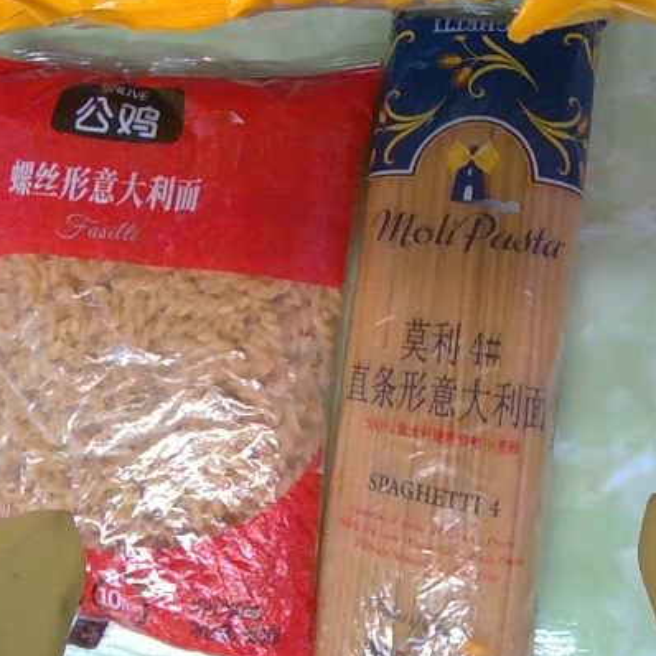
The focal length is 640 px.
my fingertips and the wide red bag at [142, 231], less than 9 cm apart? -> no
